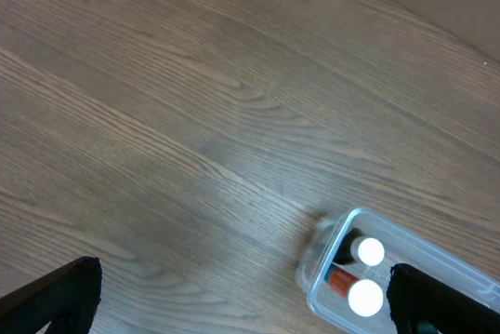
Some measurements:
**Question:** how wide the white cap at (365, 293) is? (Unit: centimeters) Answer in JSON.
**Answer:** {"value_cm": 3.4}

